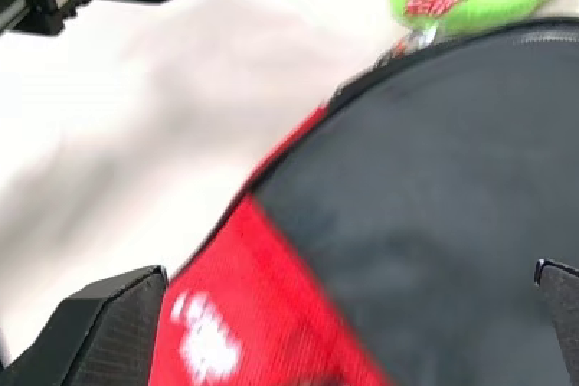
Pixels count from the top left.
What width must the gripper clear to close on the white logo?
0.7 inches.
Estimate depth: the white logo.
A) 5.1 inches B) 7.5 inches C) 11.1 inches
B) 7.5 inches
